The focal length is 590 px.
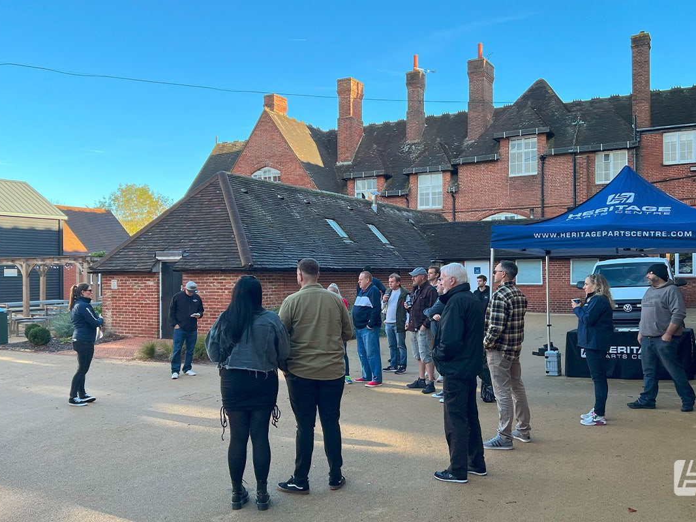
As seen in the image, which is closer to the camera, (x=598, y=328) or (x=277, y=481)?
(x=277, y=481)

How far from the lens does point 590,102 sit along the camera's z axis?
29.5m

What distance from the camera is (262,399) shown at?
442 cm

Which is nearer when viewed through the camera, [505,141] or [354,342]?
[354,342]

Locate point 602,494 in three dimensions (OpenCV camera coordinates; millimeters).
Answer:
(1965, 1809, 4689)

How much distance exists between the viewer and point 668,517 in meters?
4.30

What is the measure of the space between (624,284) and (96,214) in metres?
42.2

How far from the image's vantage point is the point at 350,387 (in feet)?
29.8

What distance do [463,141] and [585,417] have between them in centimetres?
2622

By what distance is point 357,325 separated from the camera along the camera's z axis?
9087 mm

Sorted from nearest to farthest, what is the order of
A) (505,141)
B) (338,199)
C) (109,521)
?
(109,521) → (338,199) → (505,141)

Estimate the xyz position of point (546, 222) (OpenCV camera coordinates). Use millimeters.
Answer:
(3197, -615, 9719)

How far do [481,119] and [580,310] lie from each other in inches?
1006

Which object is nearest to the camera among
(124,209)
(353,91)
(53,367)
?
(53,367)

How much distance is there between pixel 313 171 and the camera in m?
32.2

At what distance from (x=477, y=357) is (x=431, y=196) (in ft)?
86.8

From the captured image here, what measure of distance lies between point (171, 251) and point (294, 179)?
17633 mm

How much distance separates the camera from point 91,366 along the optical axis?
1114 centimetres

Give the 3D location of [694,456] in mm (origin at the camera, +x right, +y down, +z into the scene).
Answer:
(3180, 1797, 5613)

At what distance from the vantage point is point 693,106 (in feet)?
86.7

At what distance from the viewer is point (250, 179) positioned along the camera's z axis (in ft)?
61.0

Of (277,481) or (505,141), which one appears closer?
(277,481)

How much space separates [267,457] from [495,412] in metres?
3.79
